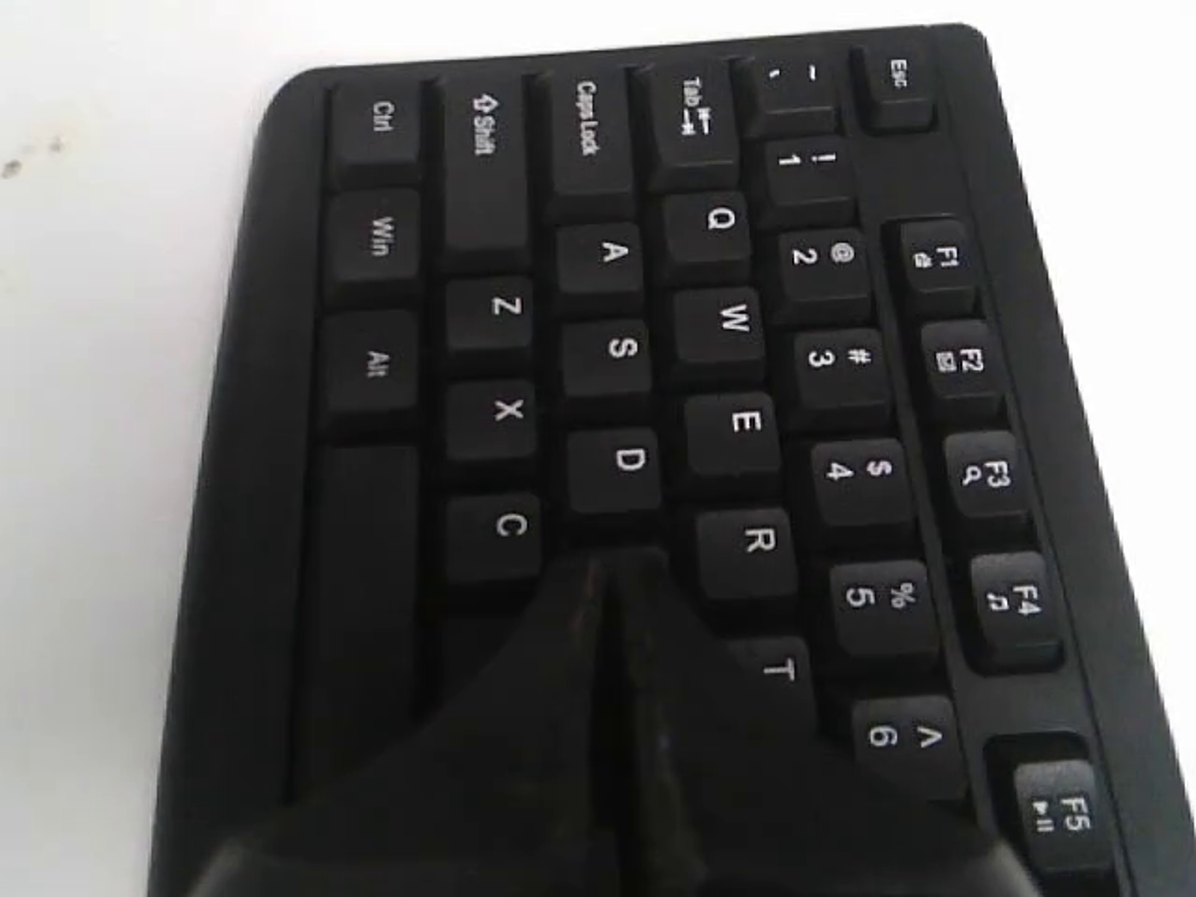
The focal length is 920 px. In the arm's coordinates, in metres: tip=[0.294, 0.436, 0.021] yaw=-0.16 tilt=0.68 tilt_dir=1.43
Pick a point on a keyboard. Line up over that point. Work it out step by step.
Keyboard: pixel (707, 303)
Spot straight below the gripper: (606, 674)
Error right in the picture ≈ 0.017 m
Error up in the picture ≈ 0.059 m
Picture right, in the arm's axes = (cos(yaw), sin(yaw)) = (cos(-0.16), sin(-0.16)) = (0.987, -0.159)
Picture up, in the arm's axes = (-sin(yaw), cos(yaw)) = (0.159, 0.987)
Move = error right × picture right + error up × picture up = 0.017 × (0.987, -0.159) + 0.059 × (0.159, 0.987) = (0.026, 0.056) m
New position = tip + move = (0.294, 0.436) + (0.026, 0.056) = (0.320, 0.492) m
Length of the move = √(0.026² + 0.056²) = 0.062 m
Lined up before the move (within 0.02 m)? 0.062 ≥ 0.02, so no
